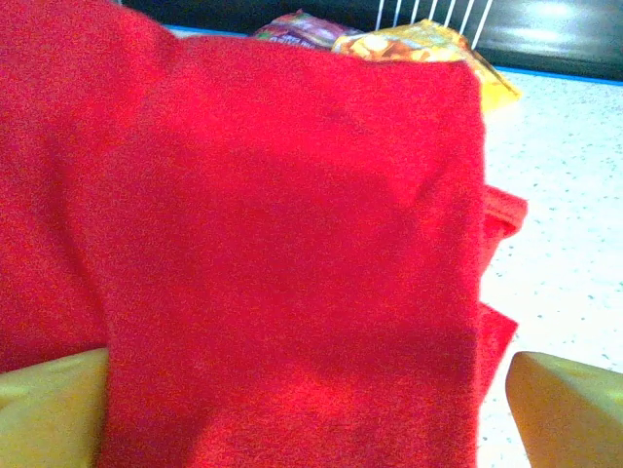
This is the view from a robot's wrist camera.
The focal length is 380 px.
<question>distance from camera to the spot at pixel (x=391, y=379)? I need it in centimetres.</question>
<answer>9.6</answer>
<question>Tell me whether the spot at pixel (x=294, y=22) is closer to the camera than the spot at pixel (x=100, y=400).</question>
<answer>No</answer>
<question>Is the spot at pixel (x=366, y=77) more than 32cm from where the picture was taken?</question>
<answer>No</answer>
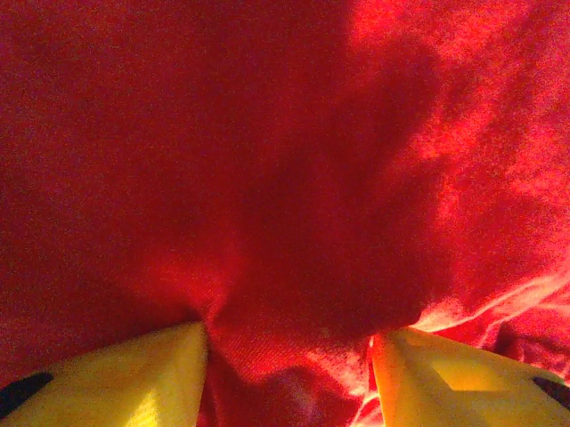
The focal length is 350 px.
<question>distance from camera to the spot at pixel (x=553, y=141)? I need it in centimetres.</question>
<answer>9.1</answer>
<question>Is the spot at pixel (x=459, y=130) more than 15cm from where the picture was taken?</question>
<answer>No</answer>
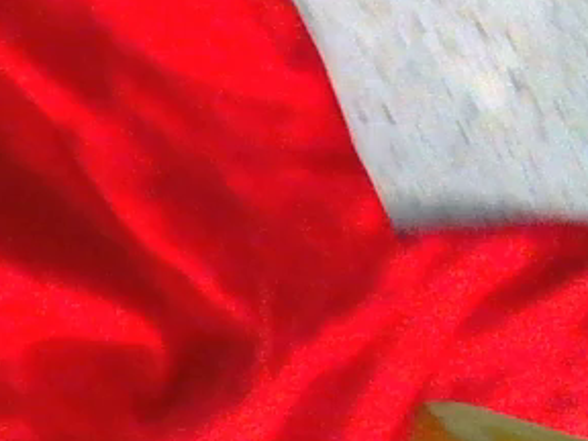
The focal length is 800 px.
<question>distance from camera to the spot at pixel (x=333, y=80)? I need it in centimetres.</question>
<answer>20.9</answer>
<question>Is the spot at pixel (x=395, y=213) more than 30cm from where the picture was taken?</question>
<answer>No</answer>
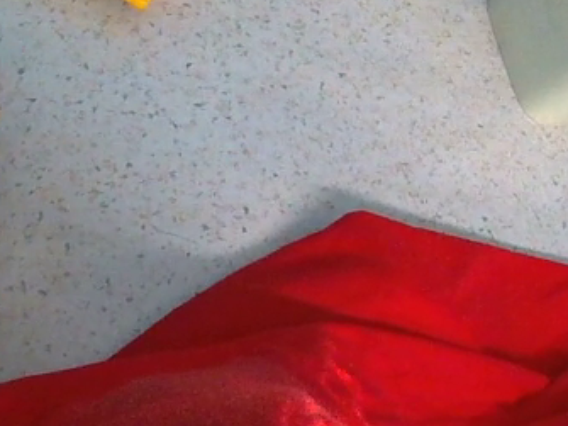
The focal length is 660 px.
<question>distance from camera to the spot at pixel (x=428, y=243)? I need it in centimetres.</question>
<answer>38.7</answer>
<question>Is the spot at pixel (x=50, y=262) more than 20cm from where the picture was taken?</question>
<answer>Yes</answer>
